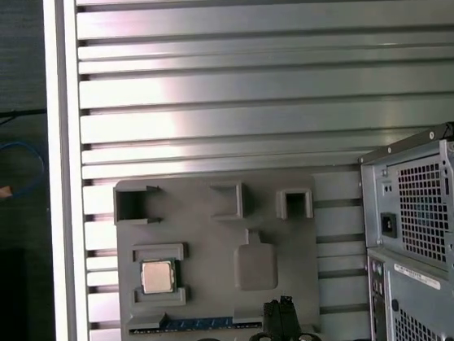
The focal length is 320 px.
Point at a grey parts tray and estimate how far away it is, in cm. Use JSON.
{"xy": [212, 247], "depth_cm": 35.6}
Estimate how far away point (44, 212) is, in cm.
120.5
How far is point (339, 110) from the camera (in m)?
0.37
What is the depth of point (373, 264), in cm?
34.1
